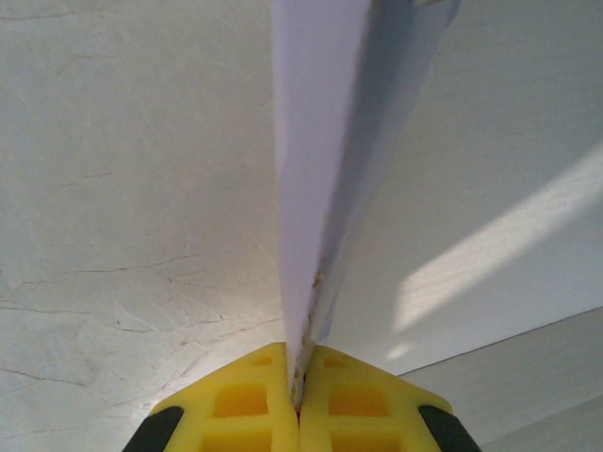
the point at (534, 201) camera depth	0.160 m
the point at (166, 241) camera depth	0.136 m
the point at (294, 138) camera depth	0.137 m
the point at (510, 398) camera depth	0.162 m
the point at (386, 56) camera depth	0.133 m
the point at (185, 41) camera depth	0.133 m
